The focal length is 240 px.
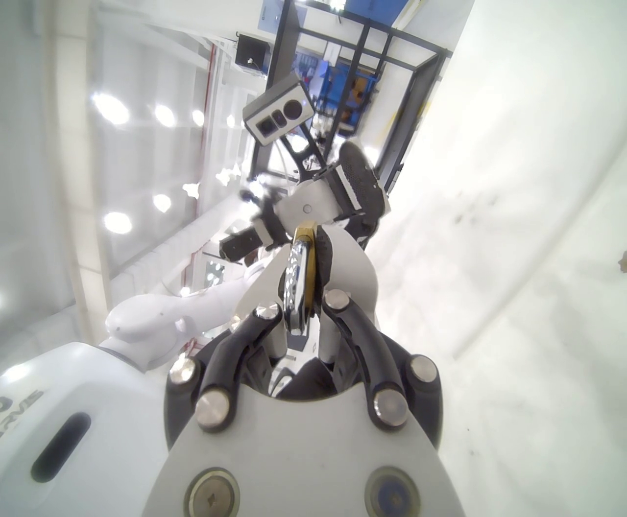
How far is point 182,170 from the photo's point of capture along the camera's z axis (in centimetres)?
481.6

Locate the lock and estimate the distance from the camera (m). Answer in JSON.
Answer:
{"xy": [307, 233], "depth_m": 0.119}

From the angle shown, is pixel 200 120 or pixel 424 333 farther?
pixel 200 120

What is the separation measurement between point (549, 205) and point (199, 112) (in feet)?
19.343

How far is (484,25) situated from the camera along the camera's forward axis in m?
0.313

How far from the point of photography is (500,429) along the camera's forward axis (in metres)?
0.159

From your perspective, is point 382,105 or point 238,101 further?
point 238,101

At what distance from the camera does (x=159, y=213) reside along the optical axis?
456.5cm

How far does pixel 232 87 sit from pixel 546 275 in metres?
6.058

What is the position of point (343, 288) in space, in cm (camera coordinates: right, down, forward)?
(1.4, 1.7, 10.5)

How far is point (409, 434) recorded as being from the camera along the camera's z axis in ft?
0.181

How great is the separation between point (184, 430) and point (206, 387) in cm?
1.1

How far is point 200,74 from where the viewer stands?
4.420 m

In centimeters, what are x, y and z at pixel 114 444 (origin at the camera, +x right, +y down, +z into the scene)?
(-21.3, 20.9, 23.4)

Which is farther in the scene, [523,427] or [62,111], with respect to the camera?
[62,111]

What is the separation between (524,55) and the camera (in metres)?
0.225

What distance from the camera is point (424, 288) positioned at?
0.997ft

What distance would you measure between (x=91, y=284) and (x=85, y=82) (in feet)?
9.178
